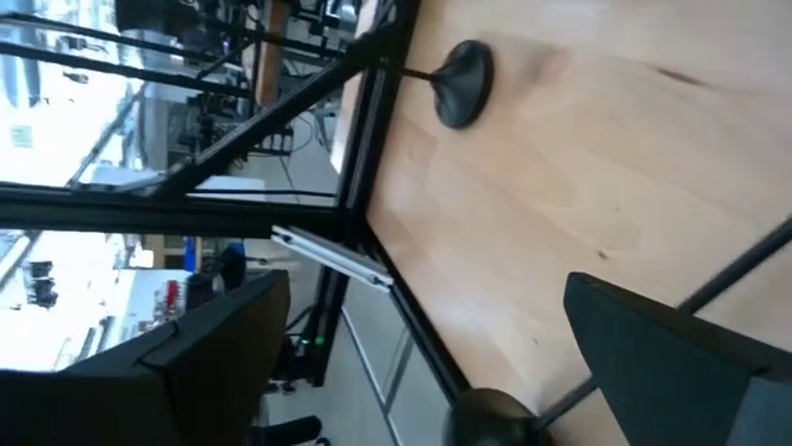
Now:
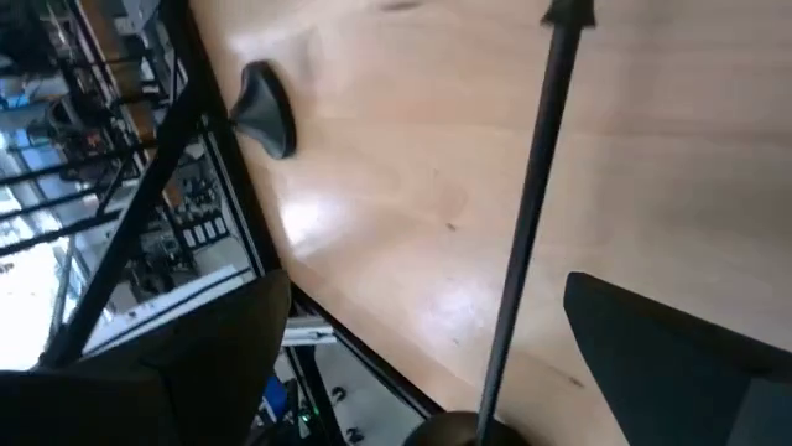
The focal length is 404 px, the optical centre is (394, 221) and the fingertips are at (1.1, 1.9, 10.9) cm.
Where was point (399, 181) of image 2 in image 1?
[571, 199]
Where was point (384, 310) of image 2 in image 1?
[470, 289]
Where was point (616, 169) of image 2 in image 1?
out of view
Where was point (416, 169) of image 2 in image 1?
[598, 197]
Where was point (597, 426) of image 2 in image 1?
out of view
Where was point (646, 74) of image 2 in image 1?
out of view
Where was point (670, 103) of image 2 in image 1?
out of view
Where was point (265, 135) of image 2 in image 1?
[455, 102]
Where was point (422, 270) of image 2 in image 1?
[541, 275]
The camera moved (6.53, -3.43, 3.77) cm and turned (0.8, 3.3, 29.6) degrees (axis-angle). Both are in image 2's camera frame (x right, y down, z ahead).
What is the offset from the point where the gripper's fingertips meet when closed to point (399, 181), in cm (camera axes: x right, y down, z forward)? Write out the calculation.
In image 1: (571, 199)
Lens distortion: small
Corrected for the turn = (571, 199) rotated by (-0.8, -3.3, -29.6) degrees = (513, 128)
Parallax in x = 513 - 399 = 114 px
Pixels from centre = 513 - 394 = 119 px
Depth = (focal length * move right - pixels from centre * move ahead) / parallax = (404 * 6.53 - 119 * 3.77) / 114 = (2638.12 - 448.63) / 114 = 2189.49 / 114 = 19.2 cm
Right of the camera = (x - centre x) * depth / focal length = (399 - 394) * 19.2 / 404 = 0.2 cm
Down from the camera = (y - centre y) * depth / focal length = (181 - 221) * 19.2 / 404 = -1.9 cm
From the fingertips = (right, down, depth) - fingertips = (0.2, -1.9, 19.2) - (1.1, 1.9, 10.9) = (-0.9, -3.8, 8.3) cm
Would the fingertips close on that exact spot? no
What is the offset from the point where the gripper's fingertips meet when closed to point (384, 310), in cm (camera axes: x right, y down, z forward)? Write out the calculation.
In image 1: (470, 289)
Lens distortion: small
Corrected for the turn = (470, 289) rotated by (-0.8, -3.3, -29.6) degrees = (472, 254)
Parallax in x = 472 - 384 = 88 px
Pixels from centre = 472 - 394 = 78 px
Depth = (focal length * move right - pixels from centre * move ahead) / parallax = (404 * 6.53 - 78 * 3.77) / 88 = (2638.12 - 294.06) / 88 = 2344.06 / 88 = 26.6 cm
Right of the camera = (x - centre x) * depth / focal length = (384 - 394) * 26.6 / 404 = -0.7 cm
Down from the camera = (y - centre y) * depth / focal length = (310 - 221) * 26.6 / 404 = 5.9 cm
From the fingertips = (right, down, depth) - fingertips = (-0.7, 5.9, 26.6) - (1.1, 1.9, 10.9) = (-1.8, 4.0, 15.7) cm
Would the fingertips close on that exact spot? no
